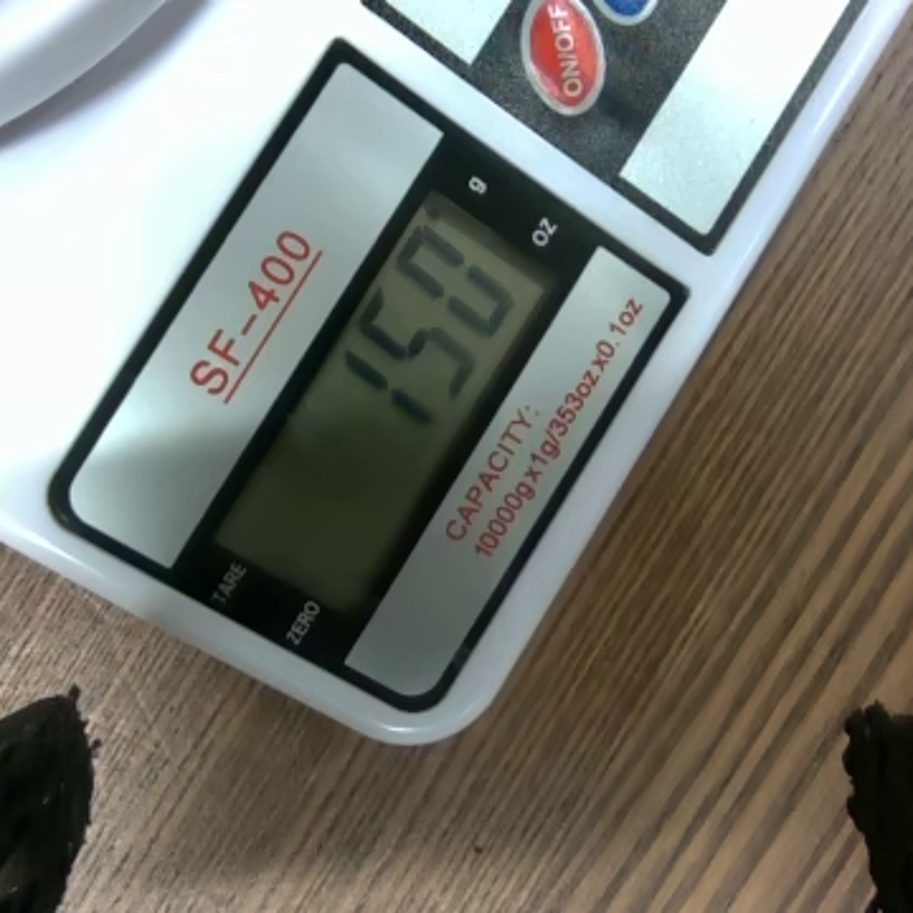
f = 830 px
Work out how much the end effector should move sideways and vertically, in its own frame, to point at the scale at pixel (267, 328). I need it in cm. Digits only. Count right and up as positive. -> [-2.7, 4.2]
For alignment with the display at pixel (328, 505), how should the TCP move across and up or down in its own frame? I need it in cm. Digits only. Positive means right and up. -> [-2.0, 2.1]
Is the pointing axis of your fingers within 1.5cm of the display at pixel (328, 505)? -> no
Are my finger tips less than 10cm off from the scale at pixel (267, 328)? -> yes
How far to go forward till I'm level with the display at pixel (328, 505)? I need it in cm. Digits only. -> 2.0
